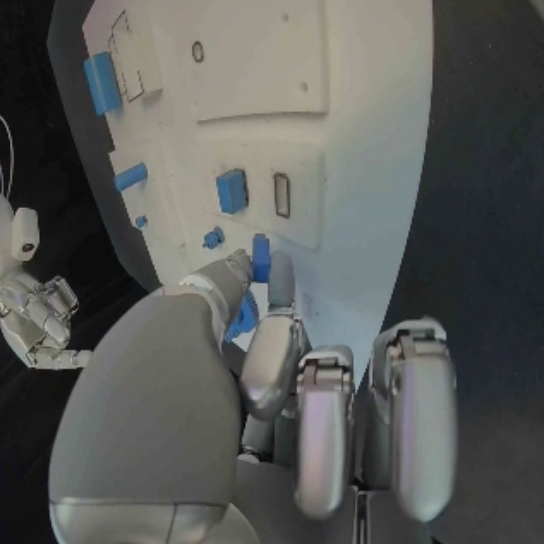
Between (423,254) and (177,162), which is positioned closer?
(423,254)

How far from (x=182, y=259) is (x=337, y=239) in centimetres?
22.5

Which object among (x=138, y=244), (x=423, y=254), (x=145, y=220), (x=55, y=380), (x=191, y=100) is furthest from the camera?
(x=55, y=380)

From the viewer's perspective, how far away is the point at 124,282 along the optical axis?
925 mm

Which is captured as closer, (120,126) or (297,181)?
(297,181)

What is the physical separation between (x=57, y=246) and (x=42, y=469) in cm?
72.2

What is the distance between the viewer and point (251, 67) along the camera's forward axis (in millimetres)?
123

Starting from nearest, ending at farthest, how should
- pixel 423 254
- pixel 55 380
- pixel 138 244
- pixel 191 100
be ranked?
pixel 423 254
pixel 191 100
pixel 138 244
pixel 55 380

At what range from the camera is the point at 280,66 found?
0.114m

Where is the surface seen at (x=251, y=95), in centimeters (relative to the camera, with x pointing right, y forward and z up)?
(-1.0, 13.1, 8.7)

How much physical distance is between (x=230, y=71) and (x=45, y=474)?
0.947m

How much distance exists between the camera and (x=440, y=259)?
0.116 metres

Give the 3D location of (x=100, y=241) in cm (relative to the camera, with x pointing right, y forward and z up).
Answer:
(-73.8, 85.1, 13.8)

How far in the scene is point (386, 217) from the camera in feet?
0.407

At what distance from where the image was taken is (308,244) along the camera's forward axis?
15.9 centimetres

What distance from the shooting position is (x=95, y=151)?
365 mm

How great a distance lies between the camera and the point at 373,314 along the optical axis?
15.6cm

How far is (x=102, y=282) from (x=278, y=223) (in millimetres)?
1097

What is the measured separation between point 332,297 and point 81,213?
41.02 inches

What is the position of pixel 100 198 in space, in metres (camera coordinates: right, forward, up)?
(-0.405, 0.466, 0.162)

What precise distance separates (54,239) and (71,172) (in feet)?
0.797

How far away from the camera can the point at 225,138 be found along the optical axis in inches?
6.61
